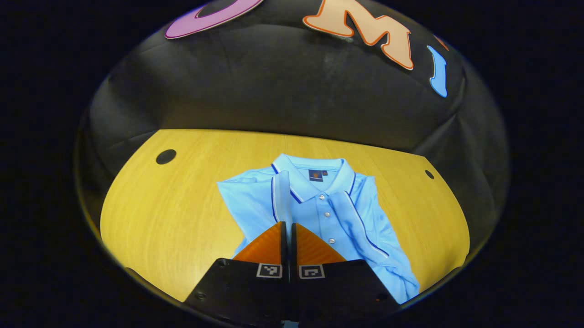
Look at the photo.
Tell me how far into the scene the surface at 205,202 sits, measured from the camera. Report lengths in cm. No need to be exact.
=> roughly 18 centimeters
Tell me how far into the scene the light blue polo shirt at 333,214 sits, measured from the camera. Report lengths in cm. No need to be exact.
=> roughly 20 centimeters
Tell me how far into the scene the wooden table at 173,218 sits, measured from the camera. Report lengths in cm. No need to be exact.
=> roughly 15 centimeters
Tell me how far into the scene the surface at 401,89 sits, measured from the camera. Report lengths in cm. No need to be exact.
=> roughly 25 centimeters
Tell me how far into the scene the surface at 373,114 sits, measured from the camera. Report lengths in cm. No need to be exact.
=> roughly 32 centimeters
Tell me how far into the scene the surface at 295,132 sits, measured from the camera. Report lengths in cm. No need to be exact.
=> roughly 36 centimeters
